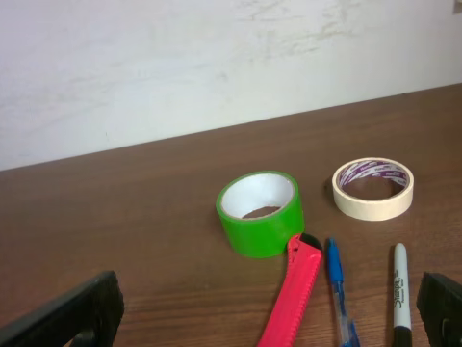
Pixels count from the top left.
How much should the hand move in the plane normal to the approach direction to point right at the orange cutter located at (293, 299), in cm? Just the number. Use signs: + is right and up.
(1.7, -13.8)
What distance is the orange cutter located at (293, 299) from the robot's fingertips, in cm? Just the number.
18.8
